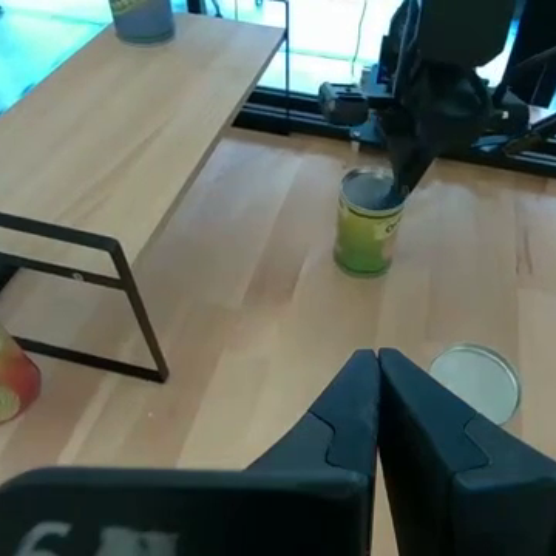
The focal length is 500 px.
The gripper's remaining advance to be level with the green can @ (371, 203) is 387 mm.
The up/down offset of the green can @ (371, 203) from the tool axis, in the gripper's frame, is 38 mm down.
